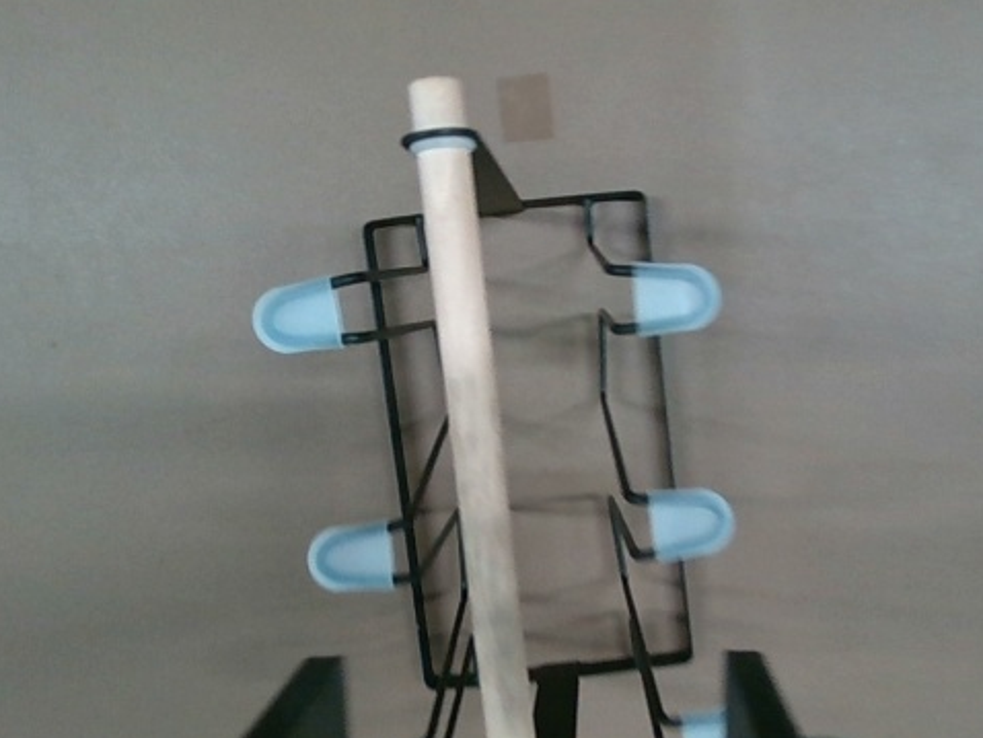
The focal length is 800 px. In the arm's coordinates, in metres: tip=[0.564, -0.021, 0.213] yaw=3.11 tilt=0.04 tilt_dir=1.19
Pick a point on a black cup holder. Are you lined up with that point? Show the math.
Black cup holder: pixel (539, 457)
Spot straight below the gripper: (570, 454)
Gap right in the picture ≈ -0.015 m
Gap up in the picture ≈ 0.000 m
Picture right, in the arm's axes = (cos(yaw), sin(yaw)) = (cos(3.11), sin(3.11)) = (-1.000, 0.032)
Picture up, in the arm's axes = (-sin(yaw), cos(yaw)) = (-0.032, -1.000)
Move = gap right * picture right + gap up * picture up = -0.015 * (-1.000, 0.032) + 0.000 * (-0.032, -1.000) = (0.015, 0.000) m
Target = tip + move = (0.564, -0.021) + (0.015, 0.000) = (0.579, -0.021) m
Length of the move = sqrt(0.015^2 + 0.000^2) = 0.015 m
Lined up (within 0.02 m)? 0.015 < 0.02, so yes
